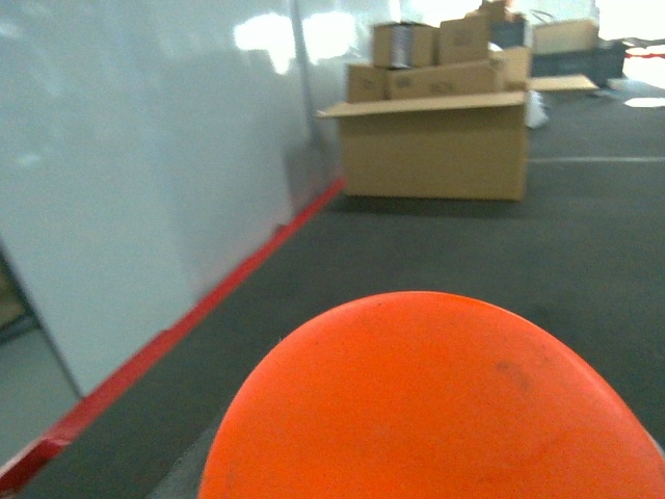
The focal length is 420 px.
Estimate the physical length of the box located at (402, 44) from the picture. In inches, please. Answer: 5.9 inches
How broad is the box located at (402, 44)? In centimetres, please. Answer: 10.1 centimetres
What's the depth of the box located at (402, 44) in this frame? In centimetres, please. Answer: 100.5 centimetres
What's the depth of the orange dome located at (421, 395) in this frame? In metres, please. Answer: 0.072 metres
